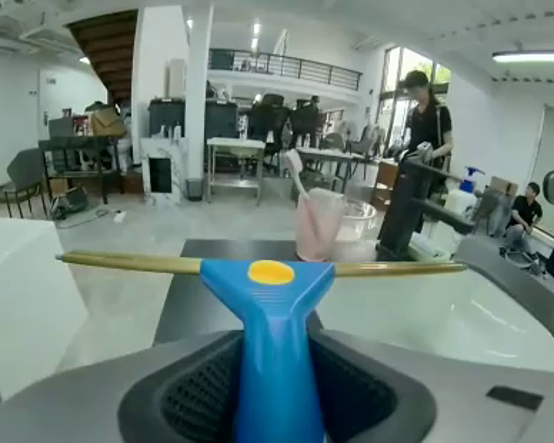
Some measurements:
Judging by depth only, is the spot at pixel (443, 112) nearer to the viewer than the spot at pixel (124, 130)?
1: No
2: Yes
2
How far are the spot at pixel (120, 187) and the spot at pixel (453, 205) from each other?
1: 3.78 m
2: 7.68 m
1
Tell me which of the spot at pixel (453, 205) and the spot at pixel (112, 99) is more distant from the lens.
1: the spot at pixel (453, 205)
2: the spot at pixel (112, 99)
2
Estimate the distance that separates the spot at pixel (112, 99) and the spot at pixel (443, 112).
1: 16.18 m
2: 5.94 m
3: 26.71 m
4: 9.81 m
2
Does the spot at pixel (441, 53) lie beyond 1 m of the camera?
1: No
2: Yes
2
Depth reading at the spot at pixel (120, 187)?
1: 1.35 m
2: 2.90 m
2
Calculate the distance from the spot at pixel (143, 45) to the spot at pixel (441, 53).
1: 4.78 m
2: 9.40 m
1
